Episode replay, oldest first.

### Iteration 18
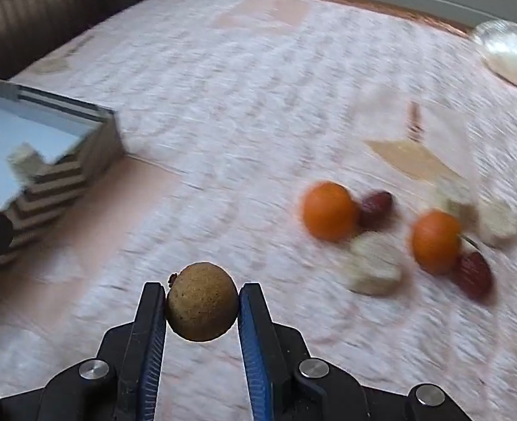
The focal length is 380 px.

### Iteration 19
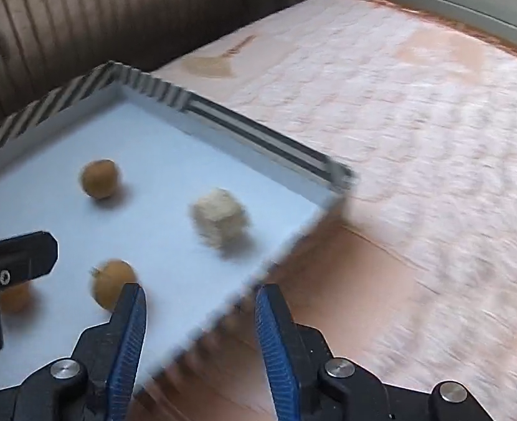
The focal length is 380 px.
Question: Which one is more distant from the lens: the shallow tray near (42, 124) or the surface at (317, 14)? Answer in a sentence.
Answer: Of the shallow tray near (42, 124) and the surface at (317, 14), the more distant from the viewpoint is the surface at (317, 14).

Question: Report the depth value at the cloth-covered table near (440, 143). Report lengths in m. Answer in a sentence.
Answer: From where the picture was taken, the cloth-covered table near (440, 143) is about 0.272 metres away.

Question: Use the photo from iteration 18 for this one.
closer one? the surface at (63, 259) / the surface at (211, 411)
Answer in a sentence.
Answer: Of the surface at (63, 259) and the surface at (211, 411), the camera is closer to the surface at (211, 411).

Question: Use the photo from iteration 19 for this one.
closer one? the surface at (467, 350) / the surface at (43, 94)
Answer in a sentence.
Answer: Looking at the surface at (467, 350) and the surface at (43, 94), the camera sits closer to the surface at (467, 350).

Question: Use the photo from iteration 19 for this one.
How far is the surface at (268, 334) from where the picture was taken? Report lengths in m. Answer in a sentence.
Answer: The camera is separated from the surface at (268, 334) by 0.102 metres.

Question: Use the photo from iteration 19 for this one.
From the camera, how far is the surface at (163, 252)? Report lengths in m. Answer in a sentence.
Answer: Along the camera's viewing axis, the surface at (163, 252) is 0.201 metres out.

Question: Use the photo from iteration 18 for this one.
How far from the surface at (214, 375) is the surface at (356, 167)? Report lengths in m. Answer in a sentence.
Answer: The surface at (356, 167) and the surface at (214, 375) sit about 0.166 metres from each other.

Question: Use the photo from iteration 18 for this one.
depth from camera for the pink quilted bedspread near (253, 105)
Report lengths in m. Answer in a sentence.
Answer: Along the camera's viewing axis, the pink quilted bedspread near (253, 105) is 0.306 metres out.

